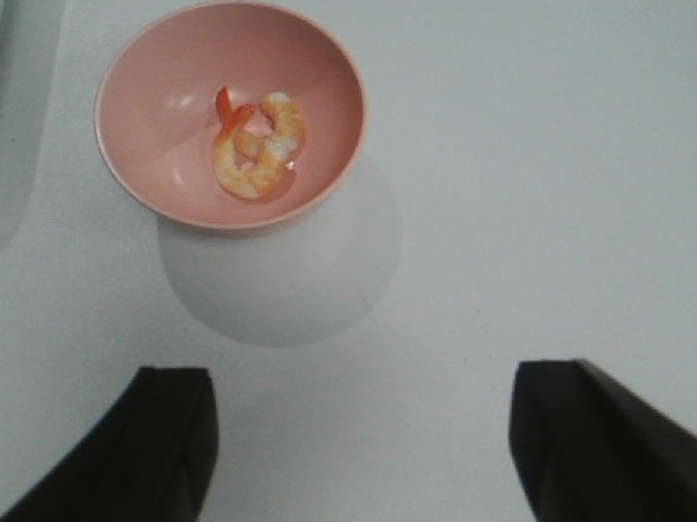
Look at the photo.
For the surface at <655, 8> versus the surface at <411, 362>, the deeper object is the surface at <655, 8>.
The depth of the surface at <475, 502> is 31.8 cm.
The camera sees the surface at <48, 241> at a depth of 34.9 cm.
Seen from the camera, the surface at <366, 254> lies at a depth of 35.8 cm.
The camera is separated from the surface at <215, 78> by 36.2 cm.
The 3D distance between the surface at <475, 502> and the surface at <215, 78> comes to 26.7 cm.
